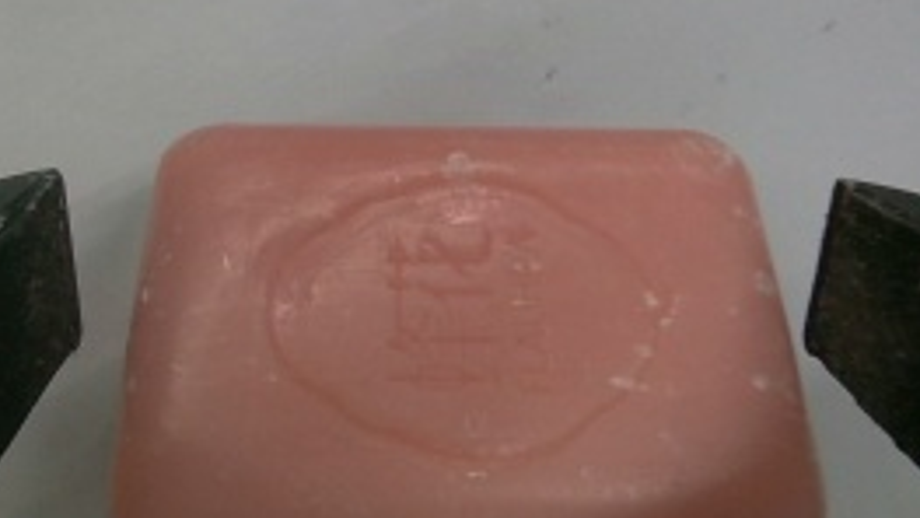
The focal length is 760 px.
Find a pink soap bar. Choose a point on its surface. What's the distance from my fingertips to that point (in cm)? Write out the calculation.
Where the fingertips would meet: at (428, 208), depth ≈ 11.4 cm
Pink soap bar: at (463, 372), depth ≈ 8.2 cm
Forward = object depth - fingertip depth = 8.2 - 11.4 = -3.2 cm
Right of the fingertips ≈ 0.1 cm
Down from the fingertips ≈ 1.6 cm
Total distance = sqrt(forward^2 + right^2 + down^2) = sqrt((-3.2)^2 + 0.1^2 + 1.6^2) = 3.6 cm
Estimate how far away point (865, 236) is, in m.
0.080
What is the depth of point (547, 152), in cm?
9.4
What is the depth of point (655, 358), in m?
0.083
